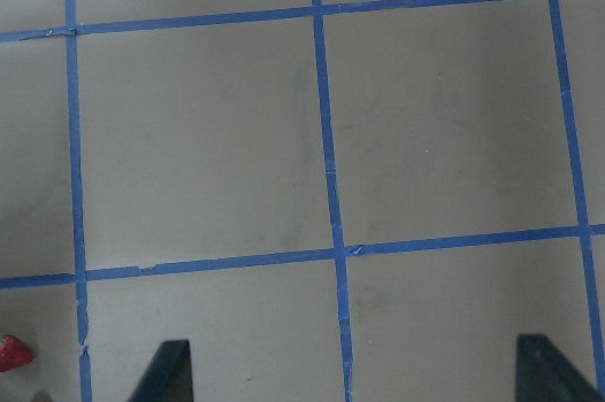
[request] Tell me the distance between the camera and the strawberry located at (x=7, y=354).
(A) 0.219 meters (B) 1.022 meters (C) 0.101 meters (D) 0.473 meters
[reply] (D)
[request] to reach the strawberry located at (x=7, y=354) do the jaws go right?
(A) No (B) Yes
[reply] (A)
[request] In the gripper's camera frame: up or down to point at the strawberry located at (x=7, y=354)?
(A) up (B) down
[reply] (B)
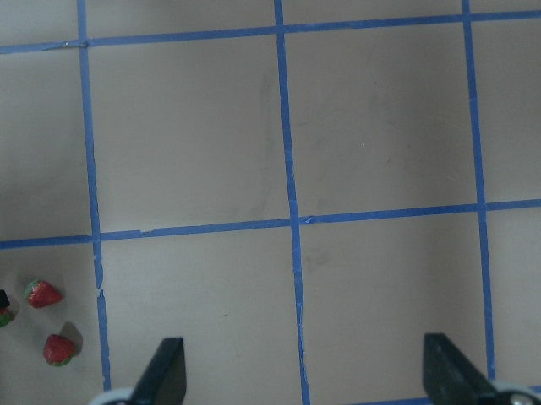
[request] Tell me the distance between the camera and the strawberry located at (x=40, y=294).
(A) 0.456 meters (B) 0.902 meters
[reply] (A)
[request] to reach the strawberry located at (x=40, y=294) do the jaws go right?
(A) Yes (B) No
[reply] (B)
